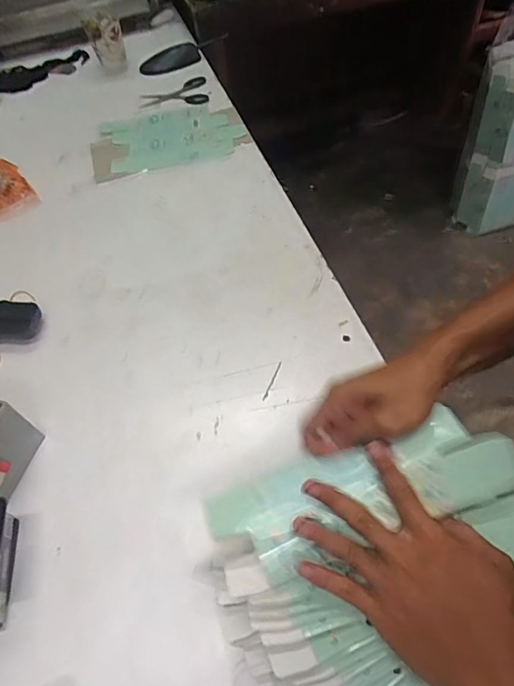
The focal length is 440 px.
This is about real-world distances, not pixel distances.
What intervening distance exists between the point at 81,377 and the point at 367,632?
0.404 meters

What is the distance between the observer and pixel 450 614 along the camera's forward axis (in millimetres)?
288

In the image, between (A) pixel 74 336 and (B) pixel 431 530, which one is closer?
(B) pixel 431 530

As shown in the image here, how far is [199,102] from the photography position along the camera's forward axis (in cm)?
90.5

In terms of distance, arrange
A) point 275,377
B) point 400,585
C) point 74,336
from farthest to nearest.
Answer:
point 74,336, point 275,377, point 400,585

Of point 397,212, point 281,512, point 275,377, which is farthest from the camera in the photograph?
point 397,212

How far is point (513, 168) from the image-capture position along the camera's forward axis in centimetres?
131.1

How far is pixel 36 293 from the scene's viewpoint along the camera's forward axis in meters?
0.628

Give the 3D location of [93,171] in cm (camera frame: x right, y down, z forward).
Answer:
(-29.3, -30.7, 79.3)

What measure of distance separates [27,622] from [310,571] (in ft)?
0.881

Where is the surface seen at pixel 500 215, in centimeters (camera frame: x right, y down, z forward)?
(84.6, -44.1, 153.5)

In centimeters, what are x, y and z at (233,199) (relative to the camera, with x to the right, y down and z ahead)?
(-3.8, -22.9, 70.7)

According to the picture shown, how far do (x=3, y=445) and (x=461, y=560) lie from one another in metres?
0.415

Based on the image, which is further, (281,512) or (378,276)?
(378,276)

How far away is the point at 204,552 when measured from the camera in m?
0.409

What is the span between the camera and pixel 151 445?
0.481 m

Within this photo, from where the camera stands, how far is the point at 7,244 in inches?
26.87

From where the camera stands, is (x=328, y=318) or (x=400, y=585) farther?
(x=328, y=318)

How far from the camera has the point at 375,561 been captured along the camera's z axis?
12.41 inches

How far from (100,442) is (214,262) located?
290 mm

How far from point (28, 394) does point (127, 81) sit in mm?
798

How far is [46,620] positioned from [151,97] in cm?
93.3

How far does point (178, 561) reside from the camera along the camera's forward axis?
1.342ft
